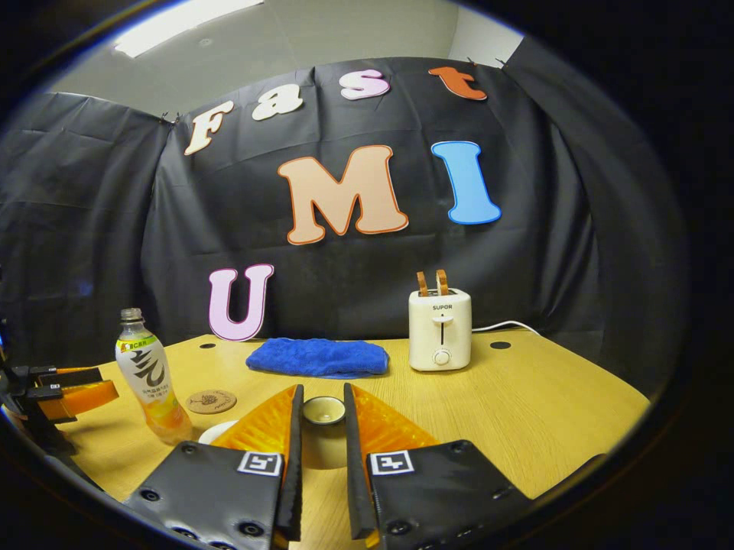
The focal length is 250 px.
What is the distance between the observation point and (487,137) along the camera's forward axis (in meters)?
0.666

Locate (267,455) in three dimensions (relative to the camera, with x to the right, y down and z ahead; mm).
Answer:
(-31, 73, 59)

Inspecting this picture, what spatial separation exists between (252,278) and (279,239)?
0.182 metres

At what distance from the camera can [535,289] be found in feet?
2.057

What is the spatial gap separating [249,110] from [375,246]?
102.5cm

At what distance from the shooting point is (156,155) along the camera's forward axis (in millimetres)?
849

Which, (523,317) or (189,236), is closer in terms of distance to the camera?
(523,317)

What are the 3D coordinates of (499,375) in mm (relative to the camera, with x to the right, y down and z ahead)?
(262, 210, 383)

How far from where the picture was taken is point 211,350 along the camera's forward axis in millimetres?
618

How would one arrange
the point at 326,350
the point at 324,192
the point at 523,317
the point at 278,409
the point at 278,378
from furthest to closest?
the point at 324,192 → the point at 523,317 → the point at 326,350 → the point at 278,378 → the point at 278,409

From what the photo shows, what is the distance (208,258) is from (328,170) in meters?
0.593

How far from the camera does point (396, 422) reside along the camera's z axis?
9.6 centimetres

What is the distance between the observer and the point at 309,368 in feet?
1.566

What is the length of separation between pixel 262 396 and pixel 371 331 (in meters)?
0.441

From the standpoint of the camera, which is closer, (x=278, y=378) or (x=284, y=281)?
(x=278, y=378)

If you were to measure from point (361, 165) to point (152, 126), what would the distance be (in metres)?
1.473

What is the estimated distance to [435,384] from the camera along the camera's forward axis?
39.4cm

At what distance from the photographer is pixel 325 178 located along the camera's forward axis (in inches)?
29.47

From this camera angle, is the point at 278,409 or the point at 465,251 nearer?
the point at 278,409

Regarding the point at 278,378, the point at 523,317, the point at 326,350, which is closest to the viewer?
the point at 278,378

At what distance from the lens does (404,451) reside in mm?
66

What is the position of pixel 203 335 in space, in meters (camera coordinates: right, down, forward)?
(-0.640, 0.277, 0.788)

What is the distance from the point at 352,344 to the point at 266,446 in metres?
0.494
